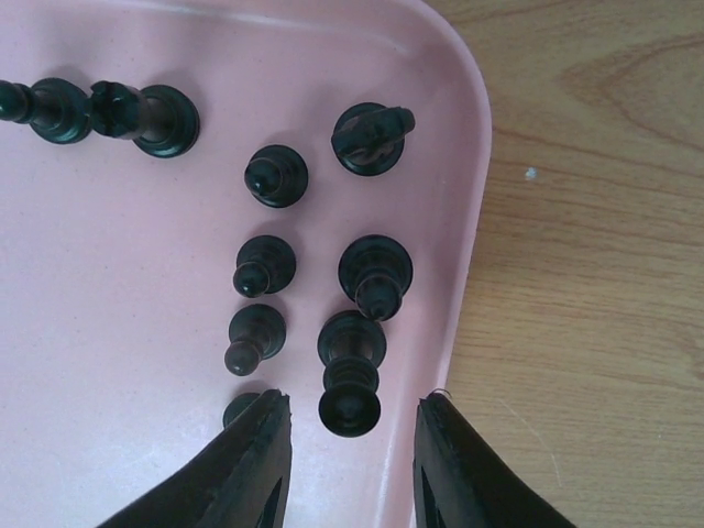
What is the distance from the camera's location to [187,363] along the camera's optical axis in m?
0.13

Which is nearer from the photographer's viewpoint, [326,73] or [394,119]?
[394,119]

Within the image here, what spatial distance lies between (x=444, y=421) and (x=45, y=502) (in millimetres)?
137

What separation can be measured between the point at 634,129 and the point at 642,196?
0.060ft

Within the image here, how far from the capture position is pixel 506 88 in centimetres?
11.1

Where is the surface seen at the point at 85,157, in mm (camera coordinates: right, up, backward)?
(-71, 28, -113)

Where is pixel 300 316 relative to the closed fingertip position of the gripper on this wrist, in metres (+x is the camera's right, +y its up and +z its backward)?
(-0.016, 0.019, -0.027)

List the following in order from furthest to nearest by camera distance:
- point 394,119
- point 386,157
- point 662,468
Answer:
point 662,468 > point 386,157 > point 394,119

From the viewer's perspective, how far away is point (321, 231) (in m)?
0.12

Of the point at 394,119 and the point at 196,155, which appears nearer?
the point at 394,119

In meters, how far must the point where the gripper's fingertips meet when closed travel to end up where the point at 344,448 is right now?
0.04

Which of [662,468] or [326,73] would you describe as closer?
[326,73]

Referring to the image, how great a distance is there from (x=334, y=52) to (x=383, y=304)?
0.211ft

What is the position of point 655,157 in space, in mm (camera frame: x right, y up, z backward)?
(81, 28, -114)

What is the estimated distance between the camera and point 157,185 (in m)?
0.12

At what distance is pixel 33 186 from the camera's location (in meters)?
0.12

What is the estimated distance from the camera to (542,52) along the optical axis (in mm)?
109

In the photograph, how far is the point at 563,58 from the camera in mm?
109

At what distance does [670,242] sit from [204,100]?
0.13m

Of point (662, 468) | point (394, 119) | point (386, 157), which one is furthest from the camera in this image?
point (662, 468)

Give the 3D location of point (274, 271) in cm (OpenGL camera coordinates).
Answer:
(-1.9, -0.2, -10.7)

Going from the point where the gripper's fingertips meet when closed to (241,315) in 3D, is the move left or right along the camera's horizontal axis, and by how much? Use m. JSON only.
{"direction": "left", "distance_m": 0.031}

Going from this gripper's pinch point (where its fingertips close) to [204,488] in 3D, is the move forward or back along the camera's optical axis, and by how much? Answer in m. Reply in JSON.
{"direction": "back", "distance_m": 0.039}

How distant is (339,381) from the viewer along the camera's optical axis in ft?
0.30

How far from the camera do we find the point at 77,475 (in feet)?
0.44

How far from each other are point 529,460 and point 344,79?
0.12 m

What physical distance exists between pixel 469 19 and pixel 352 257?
6.7 centimetres
